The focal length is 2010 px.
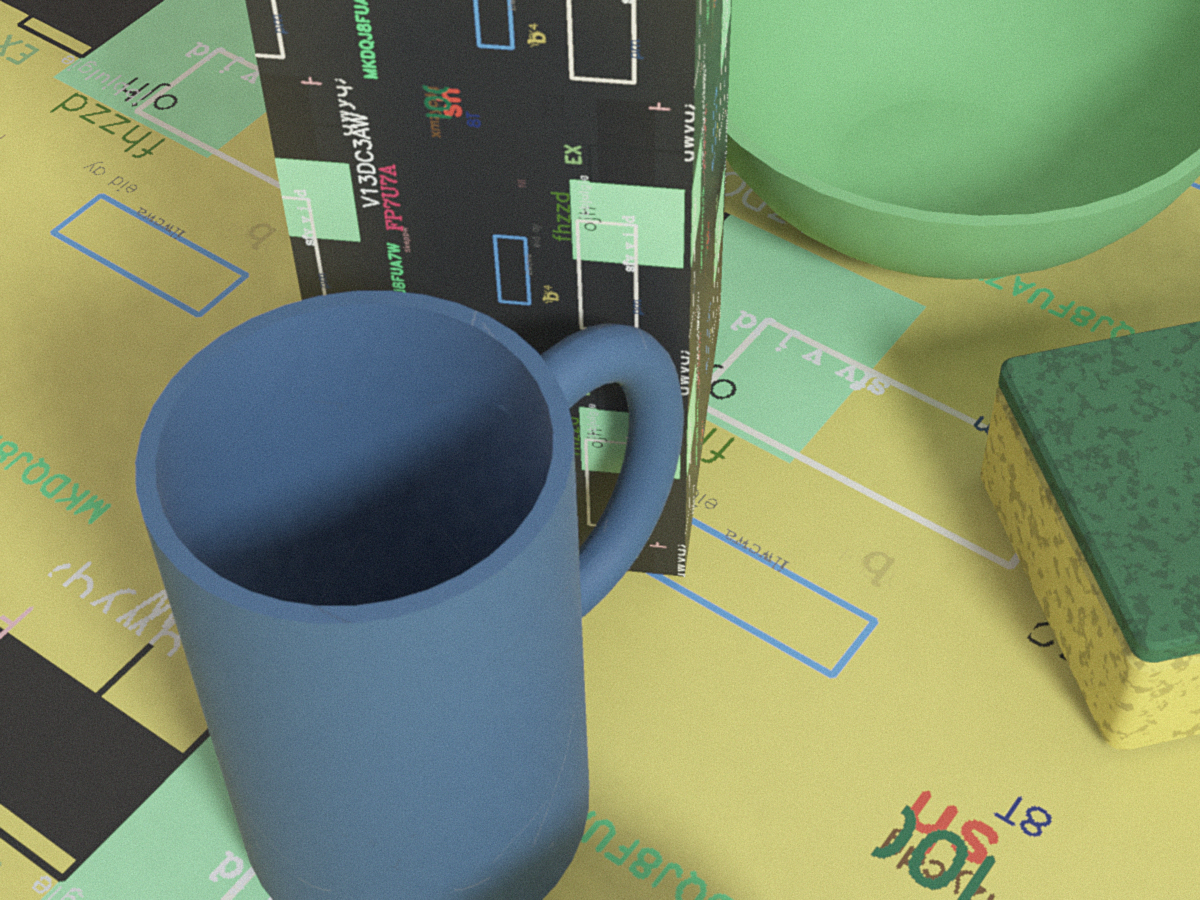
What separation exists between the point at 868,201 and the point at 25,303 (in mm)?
195

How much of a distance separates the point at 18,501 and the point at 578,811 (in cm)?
14.6

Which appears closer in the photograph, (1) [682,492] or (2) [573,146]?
(2) [573,146]

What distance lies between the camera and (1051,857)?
14.39 inches

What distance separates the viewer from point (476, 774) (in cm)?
31.7

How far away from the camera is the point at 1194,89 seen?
46.2cm

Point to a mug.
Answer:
(384,506)

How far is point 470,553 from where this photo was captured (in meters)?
0.364

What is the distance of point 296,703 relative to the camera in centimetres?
29.6

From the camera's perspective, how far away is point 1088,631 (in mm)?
376

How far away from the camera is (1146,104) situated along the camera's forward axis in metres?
0.475

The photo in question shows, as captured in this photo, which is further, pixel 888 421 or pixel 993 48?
pixel 993 48

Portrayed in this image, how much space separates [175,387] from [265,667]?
1.87 inches

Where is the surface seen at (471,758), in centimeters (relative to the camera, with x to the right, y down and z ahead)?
(-2.0, 4.8, 31.3)

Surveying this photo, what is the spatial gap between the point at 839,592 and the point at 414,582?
8.8 centimetres

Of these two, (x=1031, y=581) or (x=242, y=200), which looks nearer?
(x=1031, y=581)

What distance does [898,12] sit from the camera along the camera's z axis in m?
0.503

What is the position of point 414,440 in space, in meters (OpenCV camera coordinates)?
(-0.032, -0.002, 0.344)
